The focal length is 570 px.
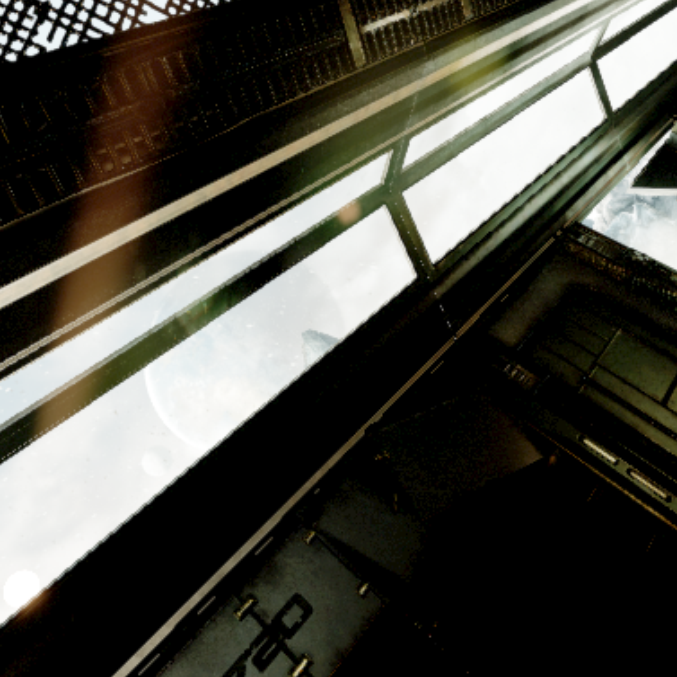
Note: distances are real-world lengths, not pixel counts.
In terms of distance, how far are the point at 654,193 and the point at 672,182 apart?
0.24 meters

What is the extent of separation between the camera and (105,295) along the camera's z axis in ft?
7.51

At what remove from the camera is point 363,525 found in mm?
3367

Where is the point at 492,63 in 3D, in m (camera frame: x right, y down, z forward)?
(1.09, -1.98, 4.10)

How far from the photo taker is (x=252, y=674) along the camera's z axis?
2.82m

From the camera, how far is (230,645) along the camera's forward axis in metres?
2.87

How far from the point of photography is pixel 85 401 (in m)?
2.56

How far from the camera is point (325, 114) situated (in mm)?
2790

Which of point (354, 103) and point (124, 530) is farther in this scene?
point (354, 103)

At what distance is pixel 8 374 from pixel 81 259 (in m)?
0.54

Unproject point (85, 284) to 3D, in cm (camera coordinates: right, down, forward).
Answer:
(-100, -22, 216)

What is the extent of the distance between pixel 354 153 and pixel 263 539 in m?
2.22

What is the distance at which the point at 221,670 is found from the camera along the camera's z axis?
9.18ft

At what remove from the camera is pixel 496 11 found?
374 centimetres

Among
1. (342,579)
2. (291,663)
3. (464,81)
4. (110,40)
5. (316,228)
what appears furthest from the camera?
(464,81)

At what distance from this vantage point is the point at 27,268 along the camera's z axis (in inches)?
74.1

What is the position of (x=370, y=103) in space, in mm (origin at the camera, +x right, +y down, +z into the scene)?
(166, -1291, 3076)

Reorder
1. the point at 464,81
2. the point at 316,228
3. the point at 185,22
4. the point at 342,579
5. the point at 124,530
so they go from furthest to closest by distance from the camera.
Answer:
1. the point at 464,81
2. the point at 316,228
3. the point at 342,579
4. the point at 124,530
5. the point at 185,22

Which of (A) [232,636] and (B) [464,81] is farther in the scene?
(B) [464,81]

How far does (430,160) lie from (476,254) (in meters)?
0.83

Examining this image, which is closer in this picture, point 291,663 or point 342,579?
point 291,663

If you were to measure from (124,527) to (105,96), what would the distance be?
1.92 meters

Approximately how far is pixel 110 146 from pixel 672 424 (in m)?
4.10
